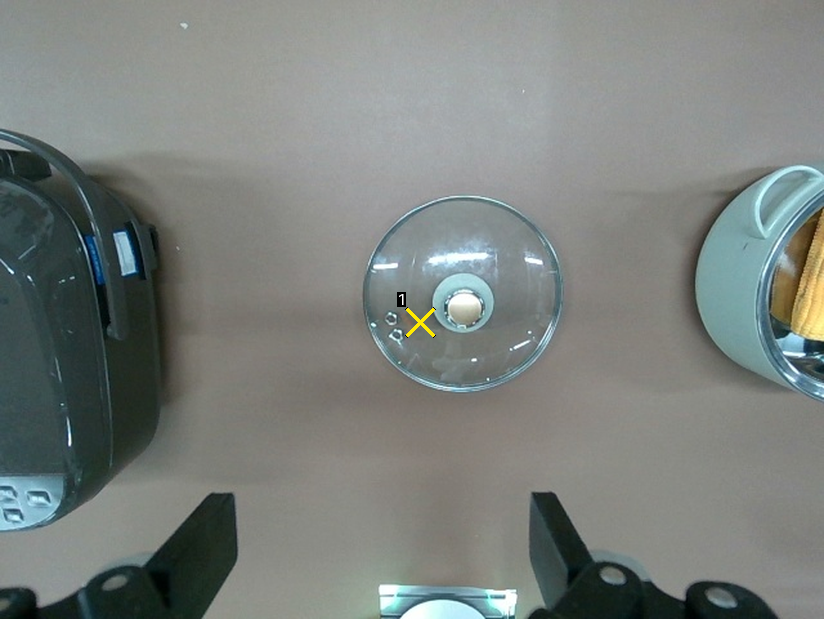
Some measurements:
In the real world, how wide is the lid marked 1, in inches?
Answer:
9.3 inches.
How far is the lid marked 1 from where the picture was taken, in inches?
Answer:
23.9 inches.
